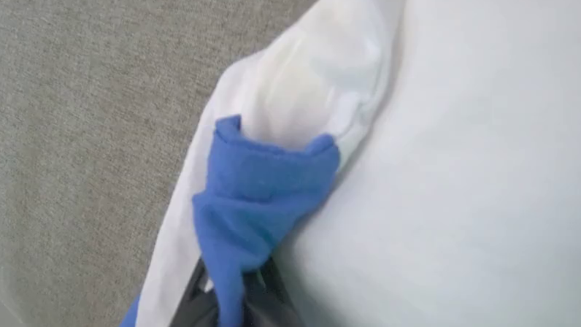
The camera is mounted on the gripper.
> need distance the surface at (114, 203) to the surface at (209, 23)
roughly 8.5 cm
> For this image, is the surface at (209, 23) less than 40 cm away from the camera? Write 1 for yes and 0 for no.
1
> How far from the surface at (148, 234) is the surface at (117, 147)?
It's about 4.2 cm.
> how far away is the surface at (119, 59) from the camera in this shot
It's roughly 15.8 cm from the lens.
